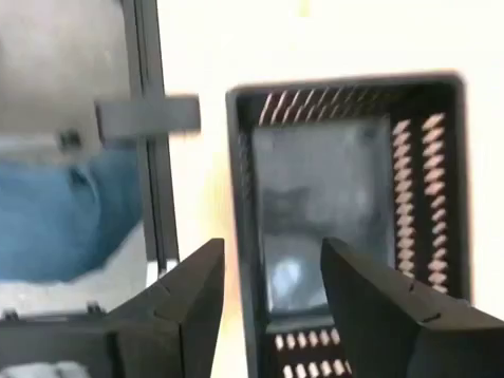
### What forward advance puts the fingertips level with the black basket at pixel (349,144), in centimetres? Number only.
11.7

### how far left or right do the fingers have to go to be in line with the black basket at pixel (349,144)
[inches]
right by 2.3

